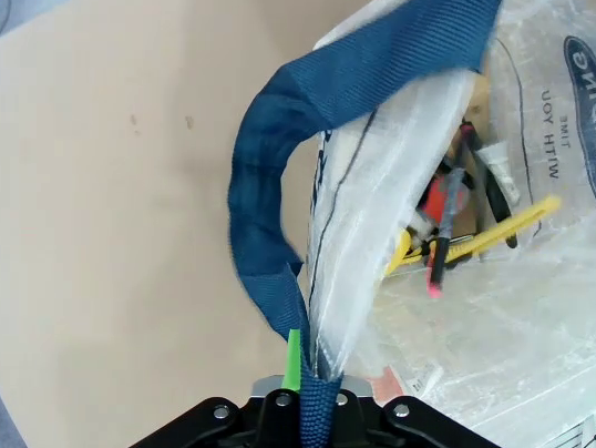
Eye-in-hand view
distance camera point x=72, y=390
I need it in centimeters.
40.3 cm.
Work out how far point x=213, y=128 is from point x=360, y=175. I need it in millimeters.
305 mm.
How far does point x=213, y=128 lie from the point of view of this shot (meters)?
0.391 m.
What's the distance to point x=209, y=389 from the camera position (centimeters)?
41.4 cm.
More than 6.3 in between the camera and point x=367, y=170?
No.
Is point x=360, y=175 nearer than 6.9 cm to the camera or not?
No.
